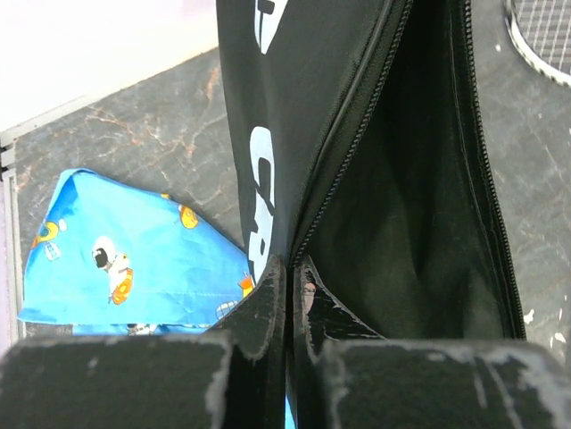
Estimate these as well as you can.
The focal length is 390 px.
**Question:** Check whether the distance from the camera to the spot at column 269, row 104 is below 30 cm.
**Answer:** Yes.

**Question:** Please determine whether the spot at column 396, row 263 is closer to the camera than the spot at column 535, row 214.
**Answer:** Yes.

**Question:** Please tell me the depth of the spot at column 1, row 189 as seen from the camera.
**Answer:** Approximately 53.0 cm.

